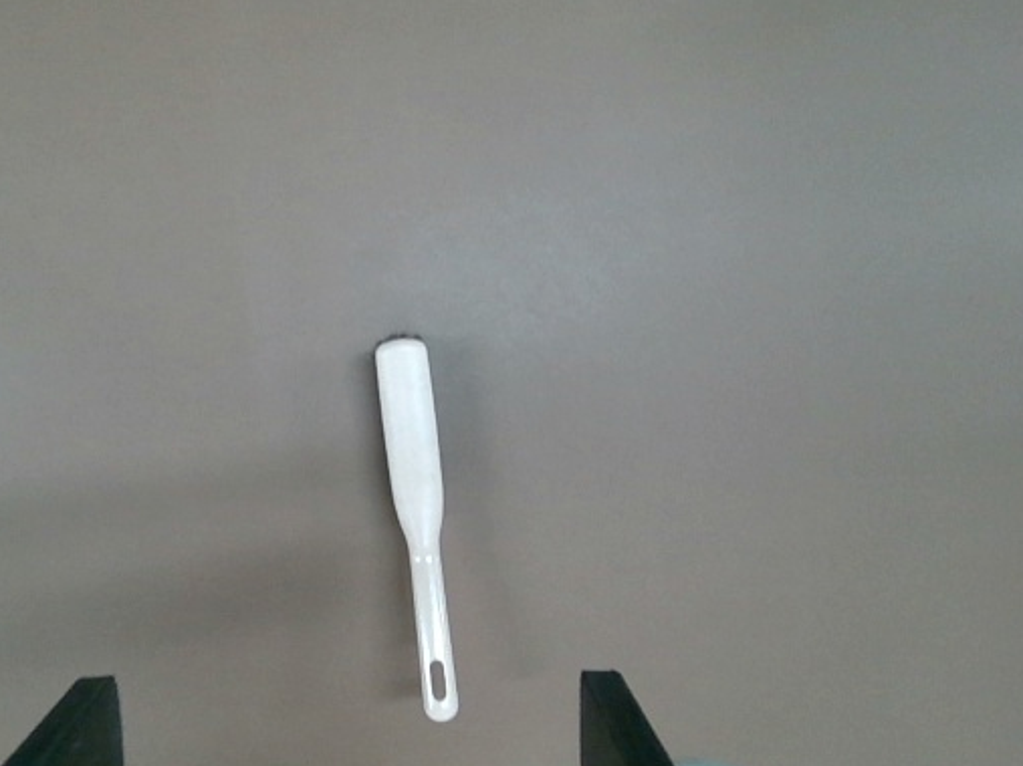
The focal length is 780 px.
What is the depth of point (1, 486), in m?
0.620
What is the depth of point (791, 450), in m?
0.620
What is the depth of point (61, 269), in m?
0.608
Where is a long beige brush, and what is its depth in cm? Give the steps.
Pixel: (414, 502)
Opposite edges: (398, 337), (446, 721)
Size in pixels = sqrt((446 - 398)^2 + (721 - 337)^2) = 387 px
Actual size: about 28.5 cm
Depth = focal length * actual size / size in pixels = 780 * 28.5 / 387 = 57.4 cm
